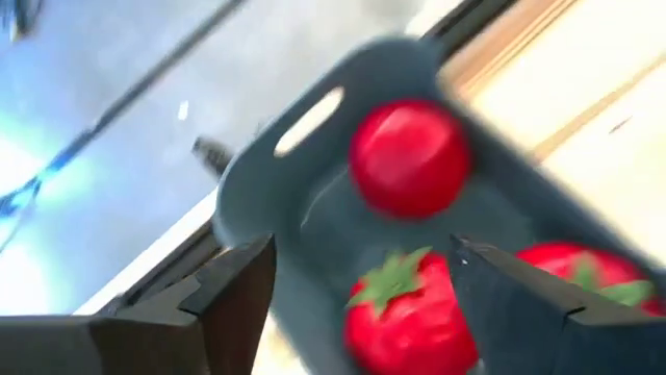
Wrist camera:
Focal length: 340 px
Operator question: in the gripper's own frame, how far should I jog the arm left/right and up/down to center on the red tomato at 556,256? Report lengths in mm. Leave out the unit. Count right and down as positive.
[+87, +22]
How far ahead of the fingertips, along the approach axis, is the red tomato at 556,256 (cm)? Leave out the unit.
3.2
